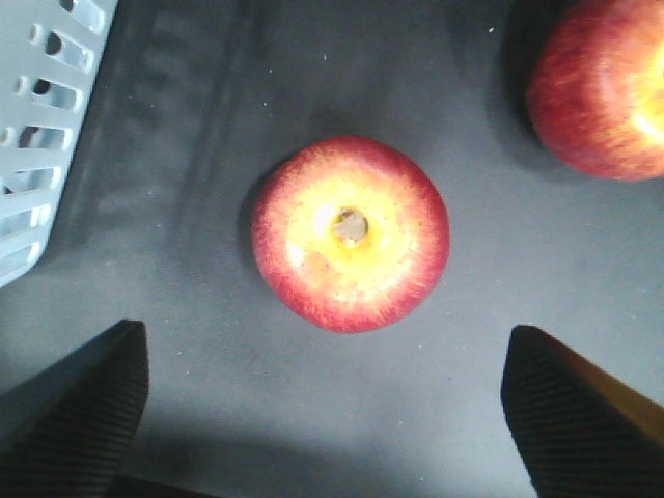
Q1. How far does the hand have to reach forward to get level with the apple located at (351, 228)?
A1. 73 mm from the fingertips.

